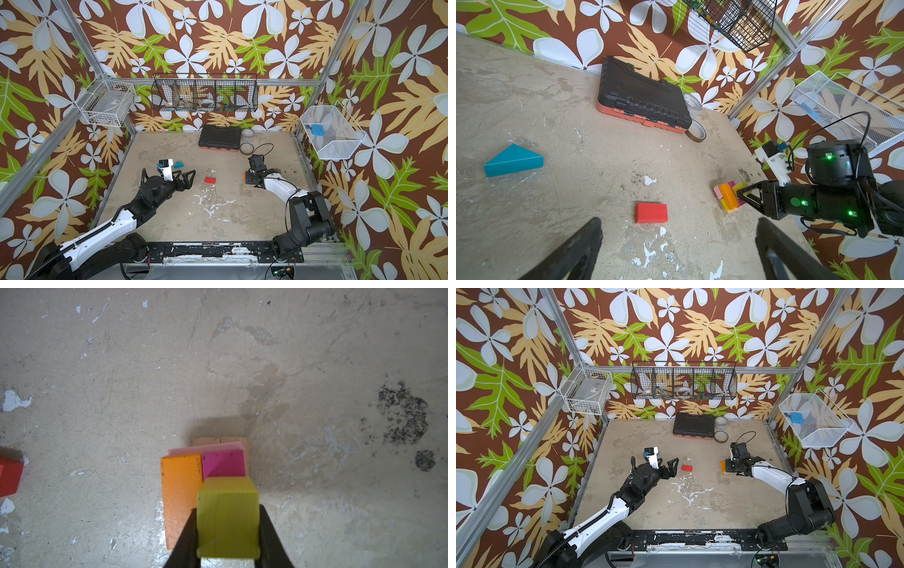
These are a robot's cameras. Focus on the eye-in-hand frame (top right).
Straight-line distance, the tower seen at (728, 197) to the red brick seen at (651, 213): twenty centimetres.
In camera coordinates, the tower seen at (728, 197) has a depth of thirty-nine centimetres.
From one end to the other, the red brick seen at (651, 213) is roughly six centimetres.
